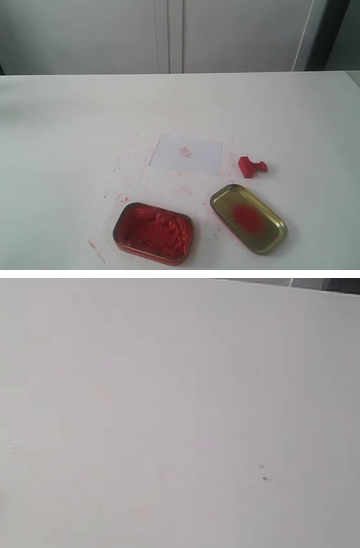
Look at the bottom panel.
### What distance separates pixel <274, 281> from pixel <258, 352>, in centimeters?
Straight line: 39.6 cm.

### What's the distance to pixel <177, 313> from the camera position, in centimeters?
Somewhere near 62.4 cm.

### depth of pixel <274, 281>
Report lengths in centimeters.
Approximately 95.3 cm.

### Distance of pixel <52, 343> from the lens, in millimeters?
The depth is 536 mm.

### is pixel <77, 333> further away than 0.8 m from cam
no

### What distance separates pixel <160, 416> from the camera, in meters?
Roughly 0.472 m.

